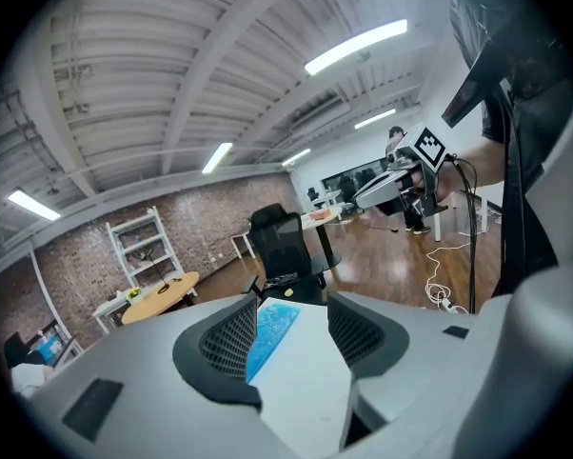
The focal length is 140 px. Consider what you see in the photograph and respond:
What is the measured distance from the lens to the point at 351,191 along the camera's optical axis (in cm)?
420.1

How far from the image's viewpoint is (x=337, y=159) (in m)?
4.93

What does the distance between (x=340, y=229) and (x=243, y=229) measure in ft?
9.45

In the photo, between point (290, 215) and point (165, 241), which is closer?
point (290, 215)

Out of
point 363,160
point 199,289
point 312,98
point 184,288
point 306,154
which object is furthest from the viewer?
point 306,154

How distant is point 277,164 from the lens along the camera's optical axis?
5292mm

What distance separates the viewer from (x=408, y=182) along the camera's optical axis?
18.6 centimetres

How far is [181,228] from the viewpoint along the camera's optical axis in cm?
309.4

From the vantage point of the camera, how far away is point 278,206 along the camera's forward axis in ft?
4.05

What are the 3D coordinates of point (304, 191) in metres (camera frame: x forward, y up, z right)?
(6.128, 1.651, 0.769)

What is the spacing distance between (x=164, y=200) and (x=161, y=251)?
1.22m

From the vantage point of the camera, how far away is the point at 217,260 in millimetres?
3693

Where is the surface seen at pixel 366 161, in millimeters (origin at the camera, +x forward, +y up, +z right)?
(4481, 2460, 2932)

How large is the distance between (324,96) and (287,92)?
1.01 meters

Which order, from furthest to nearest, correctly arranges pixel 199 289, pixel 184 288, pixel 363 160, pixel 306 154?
pixel 306 154 > pixel 363 160 > pixel 199 289 > pixel 184 288

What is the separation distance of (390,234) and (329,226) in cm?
193.9

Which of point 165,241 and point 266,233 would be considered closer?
point 266,233

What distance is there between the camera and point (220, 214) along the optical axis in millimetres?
3953

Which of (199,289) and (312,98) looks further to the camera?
(199,289)

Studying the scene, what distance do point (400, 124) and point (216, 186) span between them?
6.41 metres

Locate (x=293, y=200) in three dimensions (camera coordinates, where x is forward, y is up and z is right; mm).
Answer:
(6421, 1322, 321)

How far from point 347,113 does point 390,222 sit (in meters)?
3.12

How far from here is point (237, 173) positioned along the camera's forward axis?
4.42m
